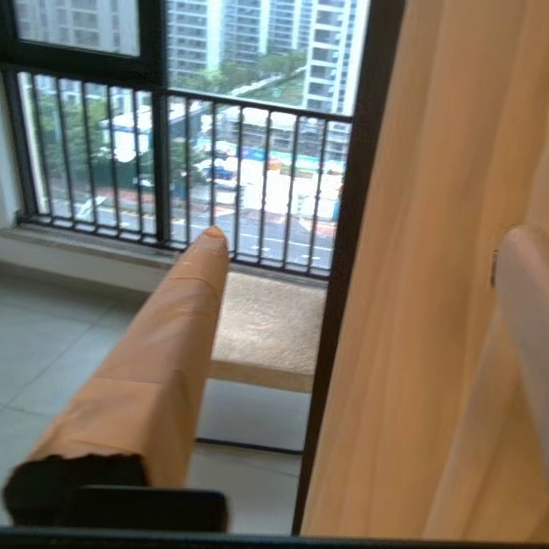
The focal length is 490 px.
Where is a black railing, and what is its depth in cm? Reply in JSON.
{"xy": [242, 172], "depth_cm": 231.0}
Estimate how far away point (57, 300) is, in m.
2.515
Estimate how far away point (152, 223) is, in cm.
254.1
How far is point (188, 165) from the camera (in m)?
2.338
